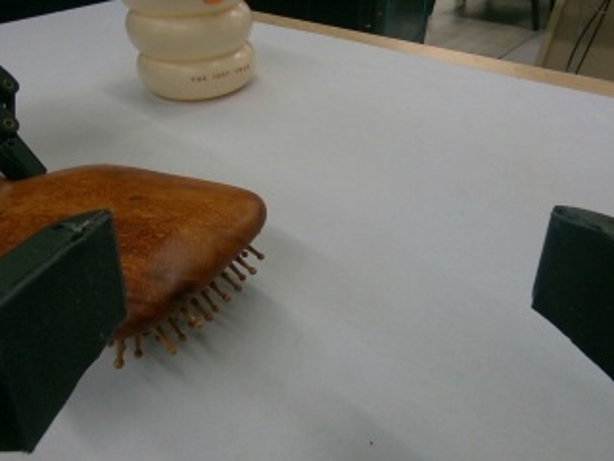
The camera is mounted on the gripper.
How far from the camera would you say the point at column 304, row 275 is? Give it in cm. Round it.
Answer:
19 cm
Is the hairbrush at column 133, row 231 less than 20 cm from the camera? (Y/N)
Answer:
Y
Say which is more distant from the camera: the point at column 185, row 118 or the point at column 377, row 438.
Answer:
the point at column 185, row 118
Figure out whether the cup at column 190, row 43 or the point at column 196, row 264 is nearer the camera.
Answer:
the point at column 196, row 264
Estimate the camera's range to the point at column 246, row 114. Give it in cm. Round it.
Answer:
33 cm
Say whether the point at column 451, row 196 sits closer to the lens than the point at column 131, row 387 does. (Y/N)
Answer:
N
